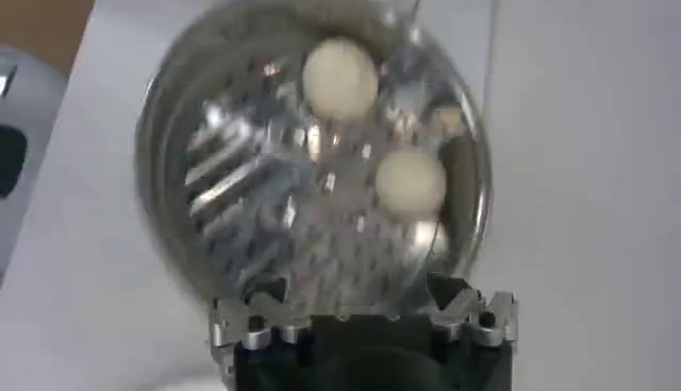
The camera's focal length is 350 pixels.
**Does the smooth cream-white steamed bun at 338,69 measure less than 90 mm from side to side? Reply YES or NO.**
YES.

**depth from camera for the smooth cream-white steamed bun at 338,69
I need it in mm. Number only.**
314

